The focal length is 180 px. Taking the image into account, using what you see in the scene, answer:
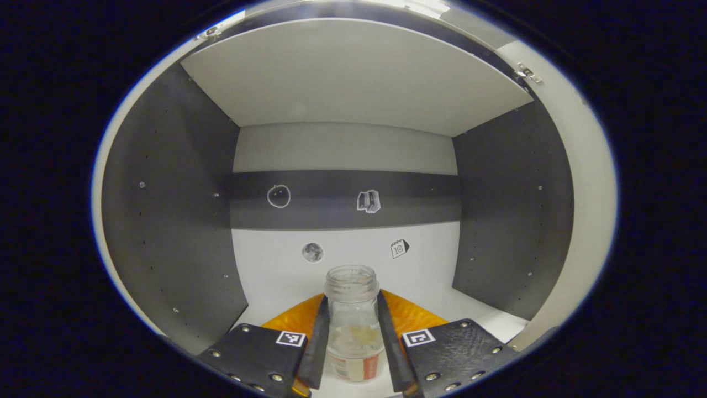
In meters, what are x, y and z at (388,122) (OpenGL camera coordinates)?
(0.074, 0.187, -0.329)

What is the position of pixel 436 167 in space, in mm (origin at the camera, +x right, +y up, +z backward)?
(191, 90, -365)

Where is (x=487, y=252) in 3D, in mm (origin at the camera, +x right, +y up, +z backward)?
(280, -119, -274)

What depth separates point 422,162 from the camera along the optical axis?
35.8 cm

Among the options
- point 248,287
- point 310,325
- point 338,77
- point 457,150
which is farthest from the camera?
point 457,150

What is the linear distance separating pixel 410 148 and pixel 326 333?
38.0 centimetres

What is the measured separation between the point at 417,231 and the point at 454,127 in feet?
0.921

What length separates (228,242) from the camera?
265 mm

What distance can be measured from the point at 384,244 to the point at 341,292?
0.817ft

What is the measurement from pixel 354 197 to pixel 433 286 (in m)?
0.321

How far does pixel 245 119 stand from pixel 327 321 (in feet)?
1.246

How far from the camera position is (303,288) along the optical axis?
306 mm

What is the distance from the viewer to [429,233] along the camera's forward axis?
1.176 feet

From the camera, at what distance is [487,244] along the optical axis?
0.911 ft

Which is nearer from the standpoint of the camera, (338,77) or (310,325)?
(310,325)

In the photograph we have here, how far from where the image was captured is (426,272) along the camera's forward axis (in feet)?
1.174

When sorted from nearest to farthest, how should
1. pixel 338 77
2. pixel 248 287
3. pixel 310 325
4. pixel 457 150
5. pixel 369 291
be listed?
1. pixel 310 325
2. pixel 369 291
3. pixel 338 77
4. pixel 248 287
5. pixel 457 150

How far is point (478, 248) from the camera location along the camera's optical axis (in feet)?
1.002

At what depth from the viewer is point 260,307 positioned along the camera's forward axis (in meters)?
0.288

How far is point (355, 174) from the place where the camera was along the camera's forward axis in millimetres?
327

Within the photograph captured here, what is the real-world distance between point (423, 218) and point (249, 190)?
0.354 meters

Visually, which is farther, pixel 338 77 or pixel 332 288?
pixel 338 77

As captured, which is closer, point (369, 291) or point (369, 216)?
point (369, 291)
